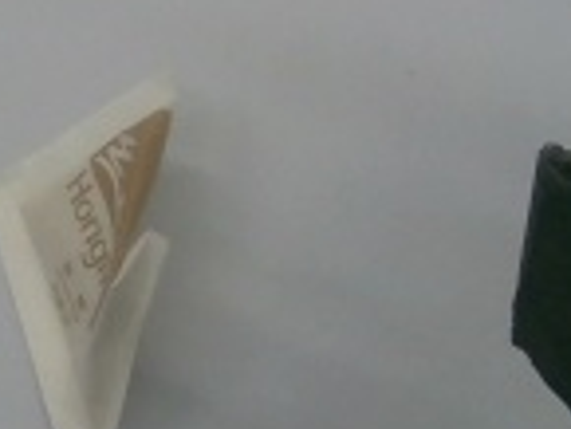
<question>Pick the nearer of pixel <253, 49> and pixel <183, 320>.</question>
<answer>pixel <183, 320></answer>
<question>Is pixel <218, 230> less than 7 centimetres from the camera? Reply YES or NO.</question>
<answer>NO</answer>
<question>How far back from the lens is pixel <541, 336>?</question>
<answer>10.2 centimetres</answer>
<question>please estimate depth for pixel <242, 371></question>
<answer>16.0 centimetres</answer>
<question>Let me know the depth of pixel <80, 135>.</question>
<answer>17.3 centimetres</answer>
